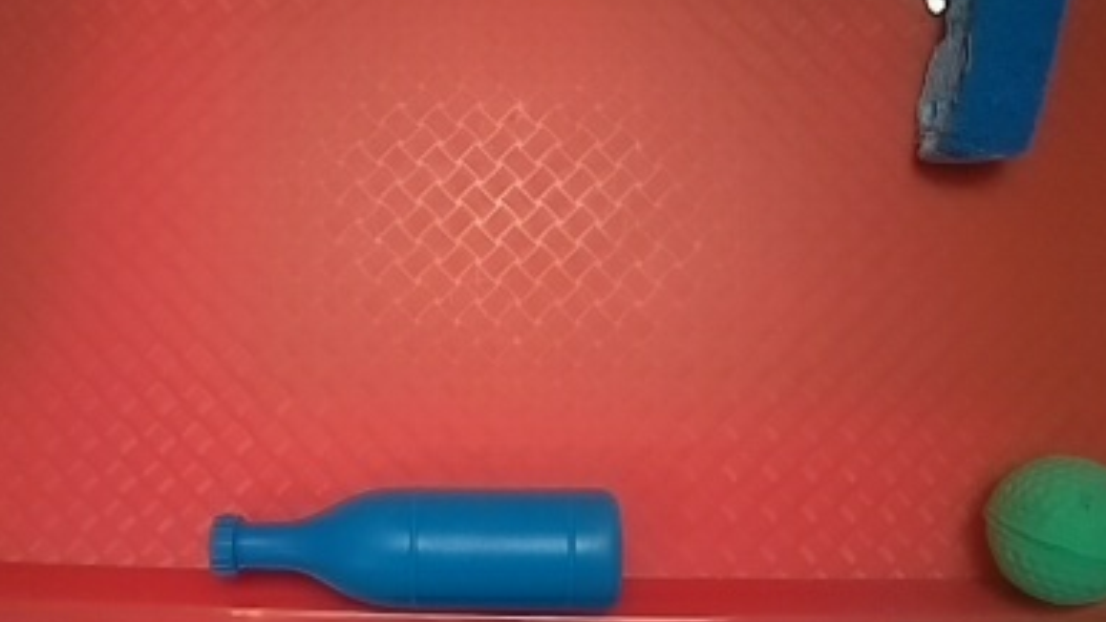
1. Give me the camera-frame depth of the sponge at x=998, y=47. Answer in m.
0.264m
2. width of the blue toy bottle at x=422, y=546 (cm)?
3.3cm
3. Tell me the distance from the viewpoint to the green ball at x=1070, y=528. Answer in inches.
10.2in
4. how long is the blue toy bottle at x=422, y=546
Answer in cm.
11.7cm
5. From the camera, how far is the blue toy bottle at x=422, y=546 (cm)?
26.1cm
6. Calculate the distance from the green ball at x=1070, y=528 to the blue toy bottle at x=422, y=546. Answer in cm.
18.4cm
